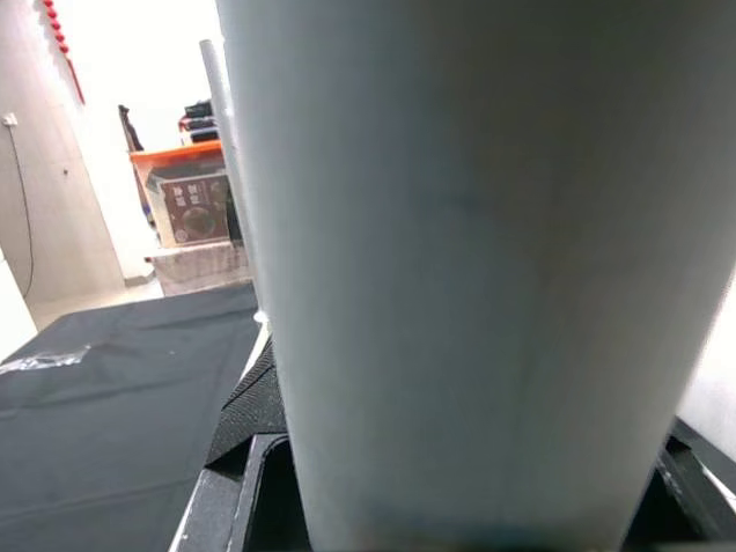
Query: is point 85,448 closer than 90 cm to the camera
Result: Yes
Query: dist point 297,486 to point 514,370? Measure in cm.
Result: Straight line: 3.7 cm.
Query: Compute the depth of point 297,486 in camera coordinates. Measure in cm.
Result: Estimated at 6.6 cm.
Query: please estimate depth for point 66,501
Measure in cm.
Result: About 44.4 cm from the camera.
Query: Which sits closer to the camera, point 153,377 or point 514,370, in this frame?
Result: Point 514,370 is closer.
